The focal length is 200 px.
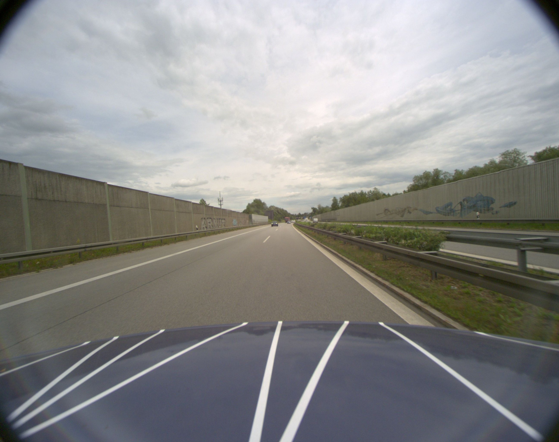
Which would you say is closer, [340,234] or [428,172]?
[340,234]

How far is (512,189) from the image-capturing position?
49.7 feet

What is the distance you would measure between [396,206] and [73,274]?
36.6 meters

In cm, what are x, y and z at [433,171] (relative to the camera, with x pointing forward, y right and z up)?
(4710, 3665, 1241)

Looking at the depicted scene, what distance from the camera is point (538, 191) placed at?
13.6m

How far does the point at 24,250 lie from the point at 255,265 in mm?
9746

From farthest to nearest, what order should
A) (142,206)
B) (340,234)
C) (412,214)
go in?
(412,214)
(142,206)
(340,234)

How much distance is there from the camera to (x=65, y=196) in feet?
32.5

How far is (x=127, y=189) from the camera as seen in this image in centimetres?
1406

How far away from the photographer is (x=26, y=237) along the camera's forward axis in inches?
326

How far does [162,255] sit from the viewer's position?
10325 mm

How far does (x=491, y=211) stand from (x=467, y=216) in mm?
2343

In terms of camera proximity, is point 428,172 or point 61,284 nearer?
point 61,284

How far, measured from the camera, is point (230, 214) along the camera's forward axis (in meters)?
42.1

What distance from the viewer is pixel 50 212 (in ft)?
30.2

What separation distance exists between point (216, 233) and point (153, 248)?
12959 mm

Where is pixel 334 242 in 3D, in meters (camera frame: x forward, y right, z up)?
(11.89, 3.28, -1.17)

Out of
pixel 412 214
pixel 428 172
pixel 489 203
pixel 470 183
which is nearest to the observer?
pixel 489 203

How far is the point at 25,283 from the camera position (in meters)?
5.96

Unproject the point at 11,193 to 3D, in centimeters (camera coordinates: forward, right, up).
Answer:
(791, -1084, 120)

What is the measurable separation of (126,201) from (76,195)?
3406 millimetres

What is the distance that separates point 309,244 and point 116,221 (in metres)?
12.8

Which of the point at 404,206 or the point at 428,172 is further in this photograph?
the point at 428,172
